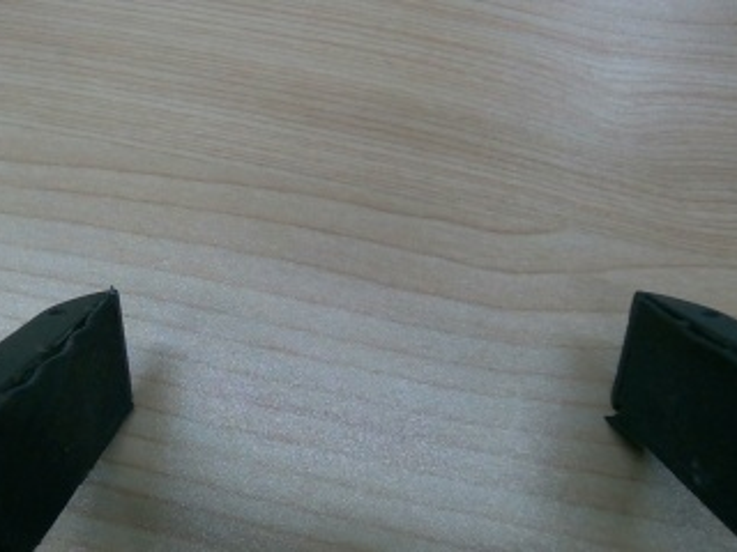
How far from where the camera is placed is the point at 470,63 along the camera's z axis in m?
0.140

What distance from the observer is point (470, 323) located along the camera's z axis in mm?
105

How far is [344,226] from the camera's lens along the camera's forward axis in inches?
4.46

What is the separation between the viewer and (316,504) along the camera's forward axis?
8.8 centimetres

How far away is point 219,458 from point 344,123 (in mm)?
84

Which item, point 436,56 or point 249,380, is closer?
point 249,380

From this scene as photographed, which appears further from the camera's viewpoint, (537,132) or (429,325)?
(537,132)

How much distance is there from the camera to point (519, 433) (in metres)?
0.096

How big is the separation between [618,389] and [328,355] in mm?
55

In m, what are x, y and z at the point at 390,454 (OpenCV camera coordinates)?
(0.004, 0.033, 0.092)

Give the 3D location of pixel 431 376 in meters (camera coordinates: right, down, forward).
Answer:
(0.012, 0.020, 0.100)

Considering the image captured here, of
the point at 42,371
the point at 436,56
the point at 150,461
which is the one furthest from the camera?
the point at 436,56

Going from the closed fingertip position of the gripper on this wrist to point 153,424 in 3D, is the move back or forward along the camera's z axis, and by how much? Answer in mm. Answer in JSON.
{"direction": "back", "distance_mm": 22}

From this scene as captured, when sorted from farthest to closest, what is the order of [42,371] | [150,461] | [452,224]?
[452,224] > [150,461] > [42,371]

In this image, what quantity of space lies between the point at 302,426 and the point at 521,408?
0.137 ft

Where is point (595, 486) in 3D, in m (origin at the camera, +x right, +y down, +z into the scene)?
(0.041, 0.038, 0.094)

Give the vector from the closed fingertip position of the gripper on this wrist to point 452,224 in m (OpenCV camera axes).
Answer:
(0.020, -0.018, 0.003)

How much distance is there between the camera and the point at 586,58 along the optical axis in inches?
5.67

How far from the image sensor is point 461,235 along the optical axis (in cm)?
11.5

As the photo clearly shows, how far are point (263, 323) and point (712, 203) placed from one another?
10.8cm

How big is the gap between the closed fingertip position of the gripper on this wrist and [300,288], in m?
0.016

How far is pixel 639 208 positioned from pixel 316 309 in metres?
0.079

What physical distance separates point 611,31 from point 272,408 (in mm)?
142

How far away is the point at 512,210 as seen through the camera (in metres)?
0.119

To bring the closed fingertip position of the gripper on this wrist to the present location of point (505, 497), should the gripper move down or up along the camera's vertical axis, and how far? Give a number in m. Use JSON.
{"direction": "down", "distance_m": 0.033}

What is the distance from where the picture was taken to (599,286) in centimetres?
11.2

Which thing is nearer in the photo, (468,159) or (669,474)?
(669,474)
